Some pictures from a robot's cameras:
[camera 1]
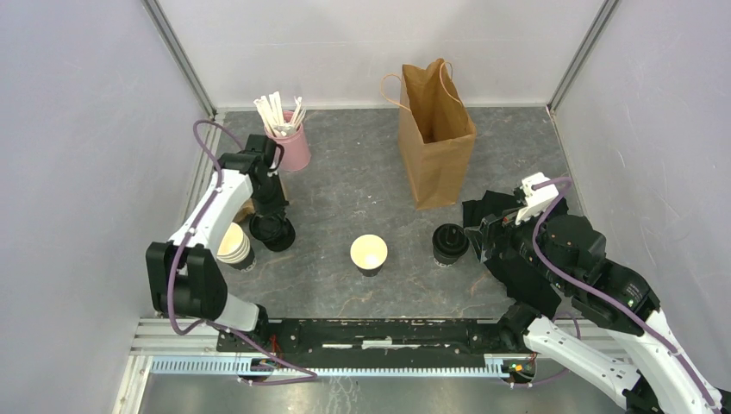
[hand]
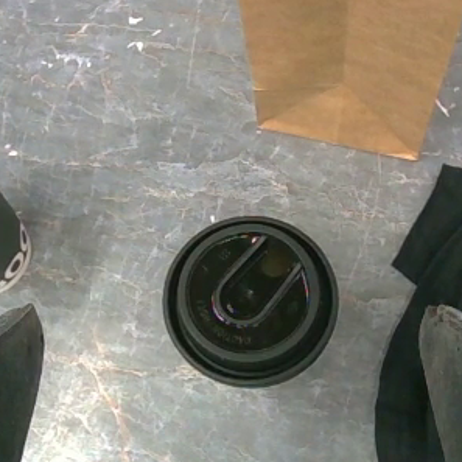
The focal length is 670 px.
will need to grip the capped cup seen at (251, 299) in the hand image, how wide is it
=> Approx. 8.6 cm
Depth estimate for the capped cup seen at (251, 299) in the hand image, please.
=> Approx. 33.1 cm
